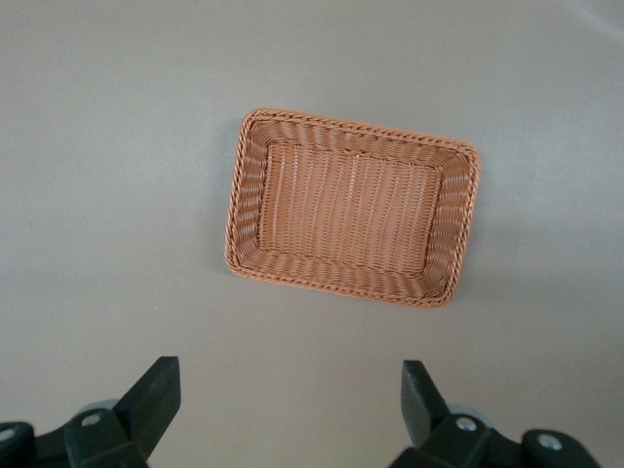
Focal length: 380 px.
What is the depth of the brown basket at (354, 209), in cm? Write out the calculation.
Actual size ~ 34.0 cm
Opposite edges: (232, 187), (468, 228)
Apparent size = sqrt((468 - 232)**2 + (228 - 187)**2) = 240 px
Depth = focal length * actual size / apparent size = 380 * 34.0 / 240 = 53.8 cm
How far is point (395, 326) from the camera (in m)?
0.615
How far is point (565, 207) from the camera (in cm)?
58.7
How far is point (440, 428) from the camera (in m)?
0.105
